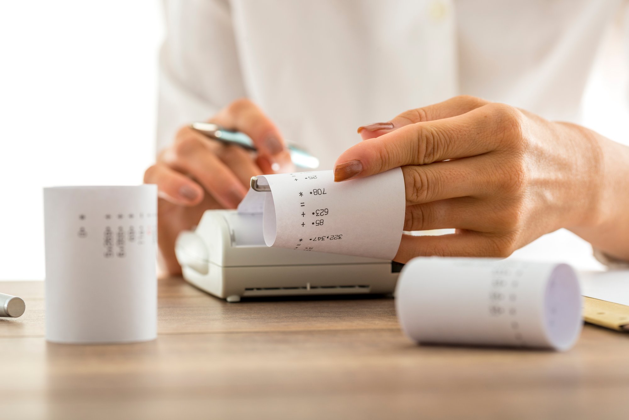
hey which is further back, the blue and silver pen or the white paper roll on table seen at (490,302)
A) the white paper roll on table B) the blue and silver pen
B)

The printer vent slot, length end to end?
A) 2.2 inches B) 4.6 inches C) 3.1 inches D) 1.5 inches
A)

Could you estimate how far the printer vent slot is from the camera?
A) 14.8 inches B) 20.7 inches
A)

